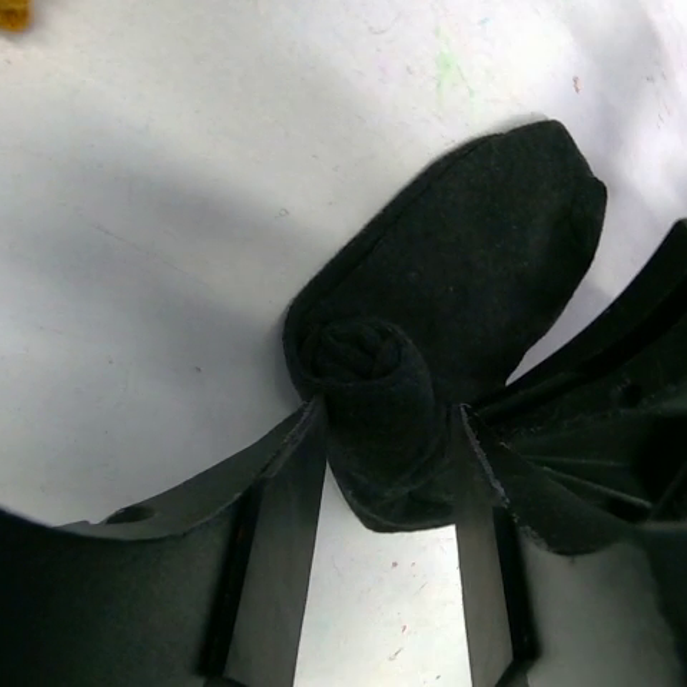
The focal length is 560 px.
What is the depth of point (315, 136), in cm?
15.0
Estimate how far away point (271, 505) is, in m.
0.089
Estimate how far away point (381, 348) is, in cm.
16.6
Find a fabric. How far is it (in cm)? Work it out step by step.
Pixel: (417, 322)
Edges: (336, 476), (526, 127)
Span in pixels = √((526 − 336)² + (476 − 127)²) = 397 px
Actual span ≈ 13.3 cm
Distance = focal length × actual span ÷ span in pixels = 560 × 13.3 ÷ 397 = 18.8 cm
